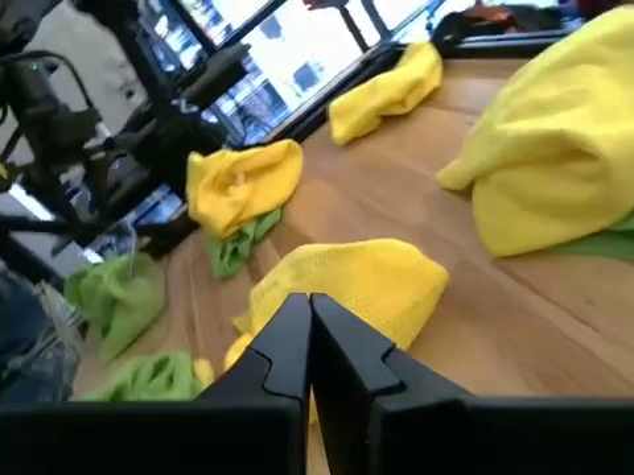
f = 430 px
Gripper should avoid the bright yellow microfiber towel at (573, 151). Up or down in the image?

Down.

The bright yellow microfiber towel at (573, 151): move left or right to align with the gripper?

Left.

